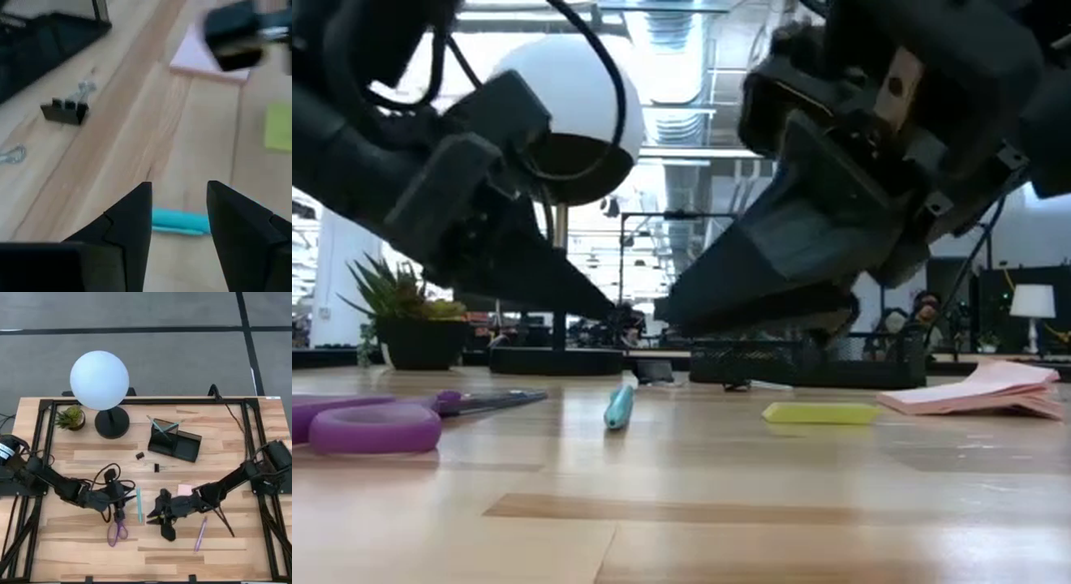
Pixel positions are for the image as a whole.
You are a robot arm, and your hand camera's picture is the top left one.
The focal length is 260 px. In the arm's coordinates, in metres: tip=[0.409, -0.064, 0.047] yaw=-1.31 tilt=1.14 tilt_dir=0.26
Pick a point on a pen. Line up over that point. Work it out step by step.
Pen: pixel (179, 220)
Spot straight below the gripper: (176, 248)
Gap right in the image ≈ 0.001 m
Gap up in the image ≈ 0.013 m
Image right, in the arm's axes = (cos(yaw), sin(yaw)) = (cos(-1.31), sin(-1.31)) = (0.258, -0.966)
Image up, in the arm's axes = (-sin(yaw), cos(yaw)) = (0.966, 0.258)
Move = gap right × image right + gap up × image up = 0.001 × (0.258, -0.966) + 0.013 × (0.966, 0.258) = (0.013, 0.002) m
Target = tip + move = (0.409, -0.064) + (0.013, 0.002) = (0.422, -0.062) m
Distance to move = √(0.013² + 0.002²) = 0.013 m
Already lined up (within 0.02 m)? 0.013 < 0.02, so yes
